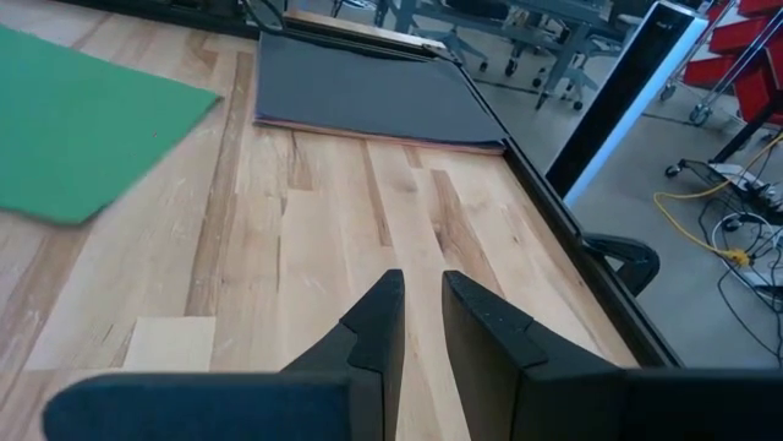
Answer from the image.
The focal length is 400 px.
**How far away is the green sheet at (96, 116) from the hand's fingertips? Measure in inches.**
15.3 in

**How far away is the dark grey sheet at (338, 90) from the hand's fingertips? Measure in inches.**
17.3 in

